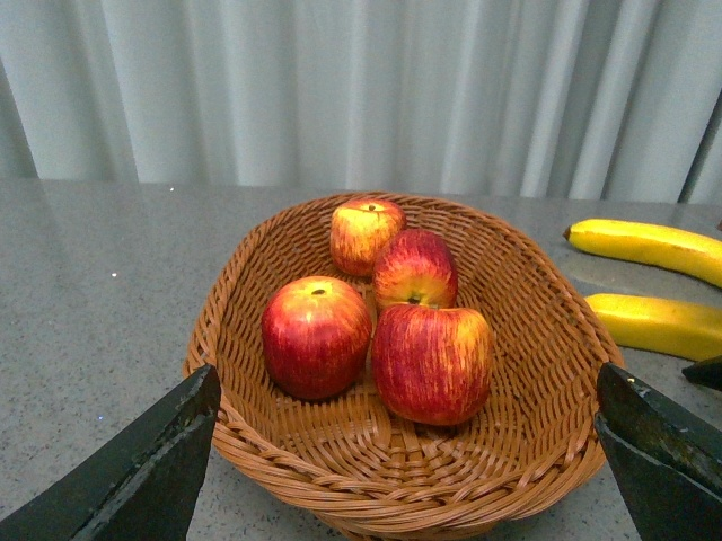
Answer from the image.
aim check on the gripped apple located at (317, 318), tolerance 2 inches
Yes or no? no
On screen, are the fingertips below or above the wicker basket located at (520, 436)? above
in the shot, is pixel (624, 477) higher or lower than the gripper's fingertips lower
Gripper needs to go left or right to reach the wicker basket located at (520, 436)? right
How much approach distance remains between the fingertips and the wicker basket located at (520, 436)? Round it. 10 centimeters
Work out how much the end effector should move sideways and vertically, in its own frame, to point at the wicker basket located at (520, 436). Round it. 8 centimeters to the right, 14 centimeters down
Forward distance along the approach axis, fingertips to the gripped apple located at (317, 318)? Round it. 13 centimeters
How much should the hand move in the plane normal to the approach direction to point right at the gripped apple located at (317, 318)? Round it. 3 centimeters to the left, 8 centimeters down
